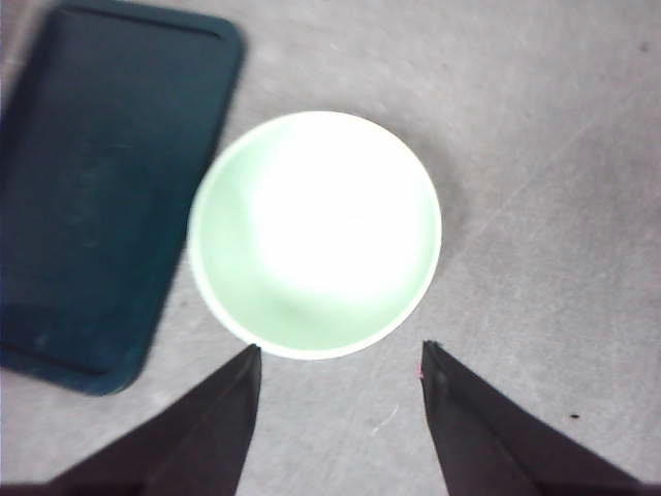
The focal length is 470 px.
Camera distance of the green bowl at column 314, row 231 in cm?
30.8
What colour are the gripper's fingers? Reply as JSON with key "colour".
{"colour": "black"}
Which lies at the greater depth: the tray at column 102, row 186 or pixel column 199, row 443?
tray at column 102, row 186
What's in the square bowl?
The bowl is round, and it looks empty.
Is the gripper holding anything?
No, it's empty.
